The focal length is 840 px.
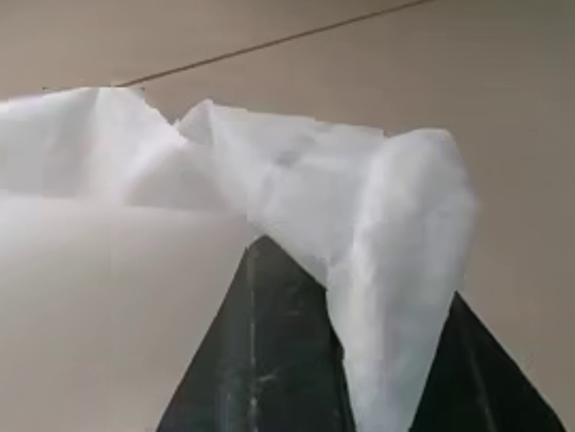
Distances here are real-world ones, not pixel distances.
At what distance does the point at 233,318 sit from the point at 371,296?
1.2 centimetres

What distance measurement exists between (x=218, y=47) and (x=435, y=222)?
283 millimetres

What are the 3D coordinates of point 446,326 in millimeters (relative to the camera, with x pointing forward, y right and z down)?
(69, 13, 9)

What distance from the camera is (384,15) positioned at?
400 millimetres

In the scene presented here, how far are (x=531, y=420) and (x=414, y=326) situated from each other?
0.037 ft

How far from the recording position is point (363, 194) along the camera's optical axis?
7.7 cm

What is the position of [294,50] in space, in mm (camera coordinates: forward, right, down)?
(360, 3, -72)

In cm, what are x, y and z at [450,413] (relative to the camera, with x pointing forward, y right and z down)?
(6.4, 1.2, 1.5)

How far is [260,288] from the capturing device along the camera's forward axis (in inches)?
2.88

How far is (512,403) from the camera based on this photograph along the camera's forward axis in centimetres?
6.6

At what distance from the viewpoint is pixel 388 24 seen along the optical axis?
397 millimetres

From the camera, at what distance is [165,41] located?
337 millimetres

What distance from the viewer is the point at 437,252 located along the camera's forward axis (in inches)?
2.80

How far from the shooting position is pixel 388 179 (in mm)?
76

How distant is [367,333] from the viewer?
6.7 cm
